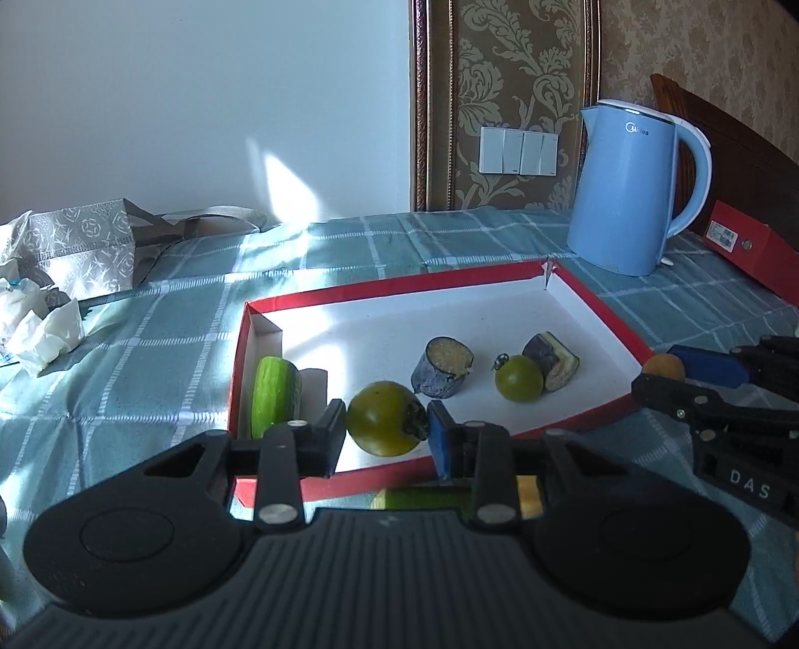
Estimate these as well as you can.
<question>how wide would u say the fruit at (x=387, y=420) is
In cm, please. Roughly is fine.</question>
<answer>Roughly 3 centimetres.</answer>
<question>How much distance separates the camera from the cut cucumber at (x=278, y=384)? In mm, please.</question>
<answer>The cut cucumber at (x=278, y=384) sits about 232 millimetres away.</answer>
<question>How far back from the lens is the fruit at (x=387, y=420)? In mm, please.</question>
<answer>Somewhere near 135 millimetres.</answer>
